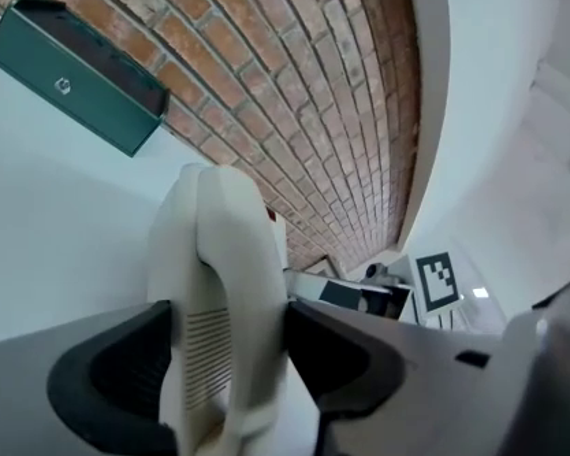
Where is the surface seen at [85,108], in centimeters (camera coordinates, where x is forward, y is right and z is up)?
(14.3, -22.6, 13.7)

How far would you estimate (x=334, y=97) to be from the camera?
509 mm

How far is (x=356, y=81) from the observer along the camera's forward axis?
49.5 cm

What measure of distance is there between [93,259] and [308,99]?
1.804 ft

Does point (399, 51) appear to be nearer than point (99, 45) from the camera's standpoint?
No

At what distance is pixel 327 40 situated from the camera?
0.37m

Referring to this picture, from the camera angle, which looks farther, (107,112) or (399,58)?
(399,58)

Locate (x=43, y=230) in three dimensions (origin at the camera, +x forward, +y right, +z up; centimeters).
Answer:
(9.0, -17.9, -0.9)

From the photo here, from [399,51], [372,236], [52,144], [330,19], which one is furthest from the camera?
[372,236]

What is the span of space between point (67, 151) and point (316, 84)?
52.9 cm

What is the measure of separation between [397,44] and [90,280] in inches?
31.79

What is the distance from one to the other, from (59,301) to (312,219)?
986 millimetres

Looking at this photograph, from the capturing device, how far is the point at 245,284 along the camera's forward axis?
7.9cm

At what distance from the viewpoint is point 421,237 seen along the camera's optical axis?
2.24m

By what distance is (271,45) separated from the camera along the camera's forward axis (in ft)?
1.08

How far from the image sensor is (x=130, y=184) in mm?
204

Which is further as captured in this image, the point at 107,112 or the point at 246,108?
the point at 246,108

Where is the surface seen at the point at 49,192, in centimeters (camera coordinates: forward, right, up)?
(10.2, -19.7, 2.4)

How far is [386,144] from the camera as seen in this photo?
0.80 m

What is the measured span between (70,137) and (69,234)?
0.415ft

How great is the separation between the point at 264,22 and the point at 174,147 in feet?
1.03

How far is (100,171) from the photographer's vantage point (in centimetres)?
16.4

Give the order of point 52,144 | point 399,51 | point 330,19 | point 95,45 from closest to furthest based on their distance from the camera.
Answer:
point 52,144
point 95,45
point 330,19
point 399,51
